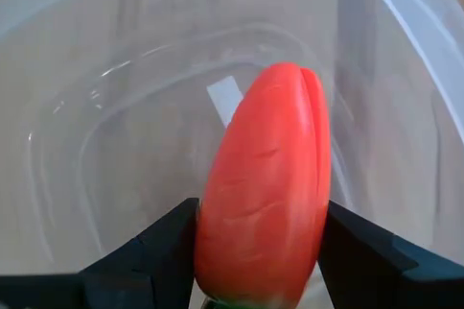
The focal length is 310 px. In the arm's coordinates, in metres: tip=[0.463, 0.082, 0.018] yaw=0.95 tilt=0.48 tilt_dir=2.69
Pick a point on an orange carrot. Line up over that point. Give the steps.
Orange carrot: at (266, 184)
Where the gripper would land: (258, 211)
Offset right in the picture ~ 0.001 m
Offset up in the picture ~ 0.008 m
Picture right, in the arm's axes = (cos(yaw), sin(yaw)) = (cos(0.95), sin(0.95)) = (0.582, 0.813)
Picture up, in the arm's axes = (-sin(yaw), cos(yaw)) = (-0.813, 0.582)
Move = offset right * picture right + offset up * picture up = 0.001 * (0.582, 0.813) + 0.008 * (-0.813, 0.582) = (-0.006, 0.005) m
Goal = tip + move = (0.463, 0.082) + (-0.006, 0.005) = (0.457, 0.087) m
Distance to move = sqrt((-0.006)**2 + 0.005**2) = 0.008 m
Lined up to begin with (within 0.02 m)? 0.008 < 0.02, so yes
